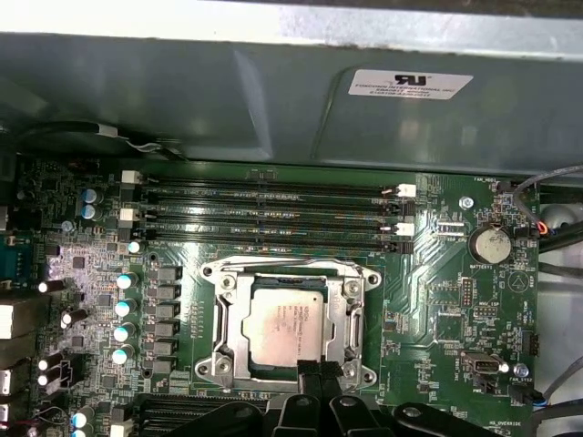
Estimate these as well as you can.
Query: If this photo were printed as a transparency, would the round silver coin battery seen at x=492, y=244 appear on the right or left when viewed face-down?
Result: left
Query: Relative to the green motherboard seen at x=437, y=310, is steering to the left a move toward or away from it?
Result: away from
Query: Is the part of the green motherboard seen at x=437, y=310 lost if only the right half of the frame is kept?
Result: no
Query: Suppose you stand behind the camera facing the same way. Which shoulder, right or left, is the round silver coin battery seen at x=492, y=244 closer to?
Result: right
